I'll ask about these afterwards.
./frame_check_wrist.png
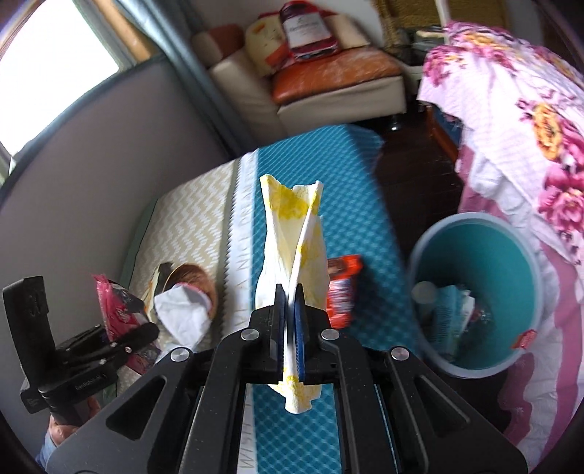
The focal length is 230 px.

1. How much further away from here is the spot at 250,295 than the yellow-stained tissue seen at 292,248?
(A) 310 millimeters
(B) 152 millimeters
(B) 152 millimeters
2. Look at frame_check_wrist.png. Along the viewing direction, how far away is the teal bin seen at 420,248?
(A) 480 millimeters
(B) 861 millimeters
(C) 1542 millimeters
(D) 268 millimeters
(D) 268 millimeters
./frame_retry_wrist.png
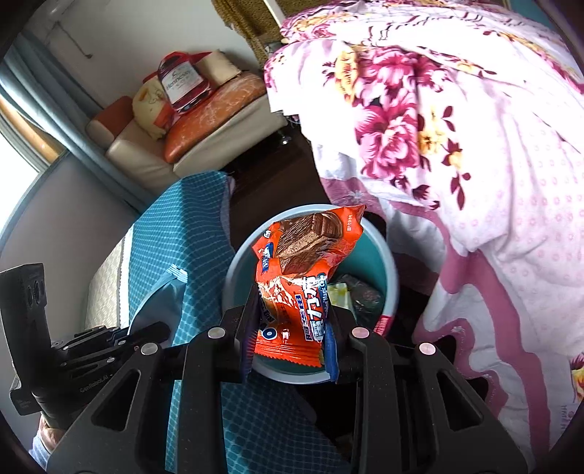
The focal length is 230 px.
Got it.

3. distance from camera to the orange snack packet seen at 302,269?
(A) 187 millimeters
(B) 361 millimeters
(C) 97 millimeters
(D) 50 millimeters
(C) 97 millimeters
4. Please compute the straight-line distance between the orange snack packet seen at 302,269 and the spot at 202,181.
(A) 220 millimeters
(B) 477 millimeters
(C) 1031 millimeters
(B) 477 millimeters
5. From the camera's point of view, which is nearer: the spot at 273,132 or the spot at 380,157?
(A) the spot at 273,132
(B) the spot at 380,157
(B) the spot at 380,157
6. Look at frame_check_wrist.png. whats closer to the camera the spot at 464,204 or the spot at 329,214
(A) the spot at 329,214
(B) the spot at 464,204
(A) the spot at 329,214
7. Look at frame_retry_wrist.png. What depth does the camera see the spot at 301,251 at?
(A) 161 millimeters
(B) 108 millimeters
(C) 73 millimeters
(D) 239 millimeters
(B) 108 millimeters
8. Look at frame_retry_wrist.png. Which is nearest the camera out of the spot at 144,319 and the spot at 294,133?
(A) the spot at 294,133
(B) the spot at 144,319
(B) the spot at 144,319
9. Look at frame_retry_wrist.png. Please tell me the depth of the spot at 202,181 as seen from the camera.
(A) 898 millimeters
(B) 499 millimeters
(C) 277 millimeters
(B) 499 millimeters
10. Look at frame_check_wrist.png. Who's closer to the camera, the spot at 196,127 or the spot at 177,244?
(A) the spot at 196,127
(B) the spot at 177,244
(B) the spot at 177,244
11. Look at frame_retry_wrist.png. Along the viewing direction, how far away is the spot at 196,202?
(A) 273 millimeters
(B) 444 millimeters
(B) 444 millimeters
